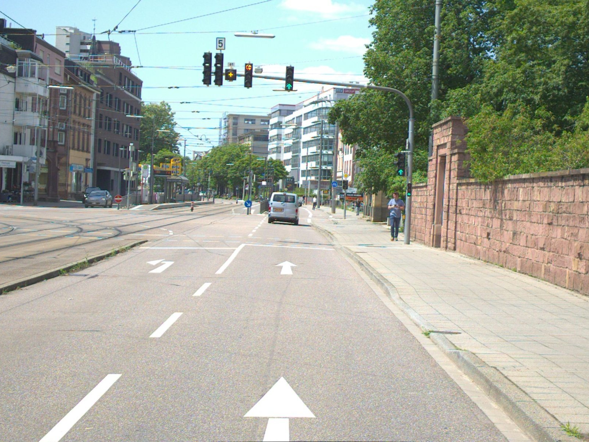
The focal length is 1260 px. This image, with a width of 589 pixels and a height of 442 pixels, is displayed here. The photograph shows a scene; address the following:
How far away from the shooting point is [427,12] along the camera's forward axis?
5434cm

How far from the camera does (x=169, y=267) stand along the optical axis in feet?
89.4

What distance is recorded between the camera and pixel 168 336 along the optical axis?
13.8 meters

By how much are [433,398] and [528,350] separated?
9.59 ft

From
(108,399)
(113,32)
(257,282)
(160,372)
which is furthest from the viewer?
(113,32)

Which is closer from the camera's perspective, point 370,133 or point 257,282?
point 257,282

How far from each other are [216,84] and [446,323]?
28336mm

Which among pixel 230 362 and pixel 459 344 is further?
pixel 459 344

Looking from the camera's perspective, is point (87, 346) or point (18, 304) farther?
point (18, 304)

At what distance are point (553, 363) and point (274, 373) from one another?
2429 millimetres

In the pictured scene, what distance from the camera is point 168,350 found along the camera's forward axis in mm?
12618

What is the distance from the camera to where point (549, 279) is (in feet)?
74.1

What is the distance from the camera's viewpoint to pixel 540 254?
2391cm

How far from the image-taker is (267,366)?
1139cm

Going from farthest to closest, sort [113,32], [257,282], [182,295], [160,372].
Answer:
1. [113,32]
2. [257,282]
3. [182,295]
4. [160,372]

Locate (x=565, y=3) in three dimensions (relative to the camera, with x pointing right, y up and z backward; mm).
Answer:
(9105, 7243, -42208)

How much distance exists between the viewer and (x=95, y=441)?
7855 mm

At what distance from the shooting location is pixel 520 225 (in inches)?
1041

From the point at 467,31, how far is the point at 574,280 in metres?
32.2

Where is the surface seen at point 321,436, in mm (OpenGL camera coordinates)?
(173, -1366, -8050)

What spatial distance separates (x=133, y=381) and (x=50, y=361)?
5.35ft

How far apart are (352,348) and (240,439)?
503 cm

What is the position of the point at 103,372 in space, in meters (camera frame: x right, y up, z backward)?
(-1.64, -1.29, -10.85)
